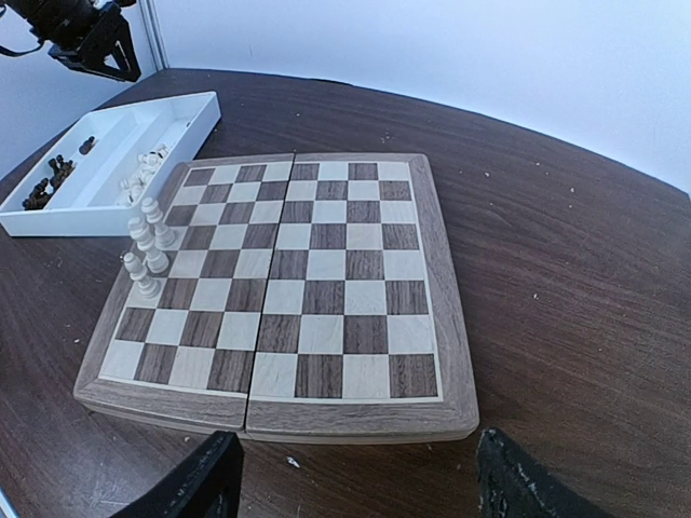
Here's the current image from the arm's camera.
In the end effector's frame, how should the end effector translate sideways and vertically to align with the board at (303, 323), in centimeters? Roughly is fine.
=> 3 to the left, then 6 down
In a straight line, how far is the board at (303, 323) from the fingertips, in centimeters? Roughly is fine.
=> 16
